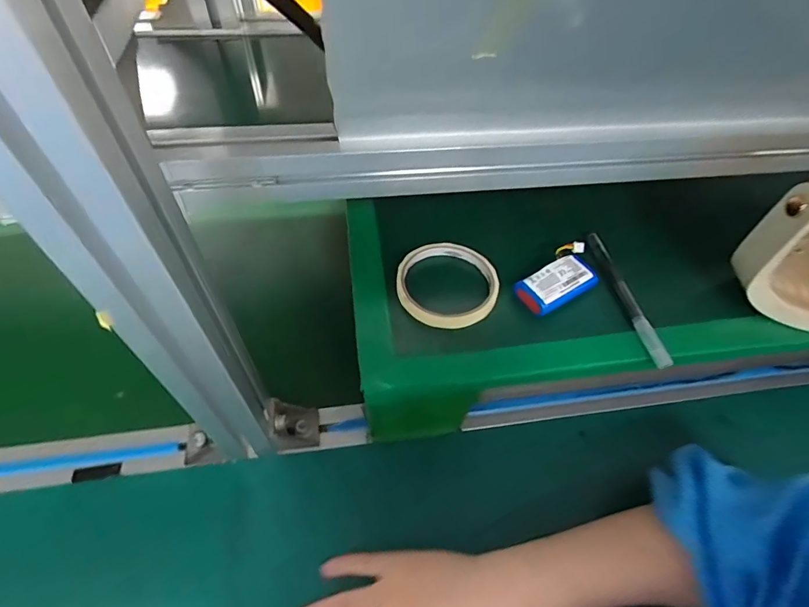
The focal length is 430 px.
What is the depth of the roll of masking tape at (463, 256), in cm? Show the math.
Opposite edges: (395, 286), (499, 286)
Physical size across the line of sight: about 9.0 cm
Apparent size = 499 - 395 = 104 px
Distance = focal length * physical size / apparent size = 430 * 9.0 / 104 = 37.2 cm
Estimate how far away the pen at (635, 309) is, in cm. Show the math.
Opposite edges: (587, 234), (666, 368)
Physical size across the line of sight: about 13.9 cm
Apparent size = sqrt((666 - 587)^2 + (368 - 234)^2) = 156 px
Distance = focal length * physical size / apparent size = 430 * 13.9 / 156 = 38.3 cm
